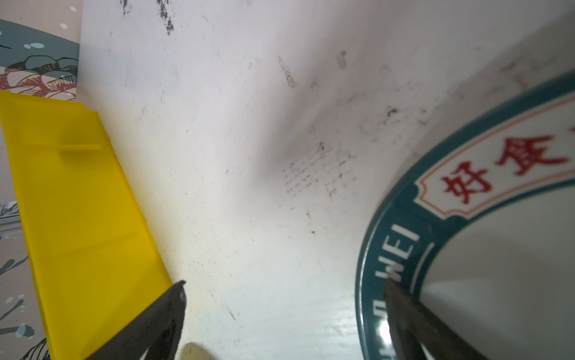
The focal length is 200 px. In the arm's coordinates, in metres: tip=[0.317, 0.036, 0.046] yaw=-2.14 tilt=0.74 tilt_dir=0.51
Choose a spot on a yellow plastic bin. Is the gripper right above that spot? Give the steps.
Yellow plastic bin: pixel (98, 270)
Where the gripper would land: (319, 260)
Gap right in the image ≈ -0.215 m
Gap up in the image ≈ -0.055 m
Image right, in the arm's axes = (cos(yaw), sin(yaw)) = (cos(-2.14), sin(-2.14)) = (-0.539, -0.842)
Image up, in the arm's axes = (-sin(yaw), cos(yaw)) = (0.842, -0.539)
Move = gap right * image right + gap up * image up = -0.215 * (-0.539, -0.842) + (-0.055) * (0.842, -0.539) = (0.070, 0.211) m
Target = tip + move = (0.317, 0.036) + (0.070, 0.211) = (0.387, 0.247) m
Distance to move = sqrt(0.070^2 + 0.211^2) = 0.222 m
Lined up (within 0.02 m)? 0.222 >= 0.02, so no
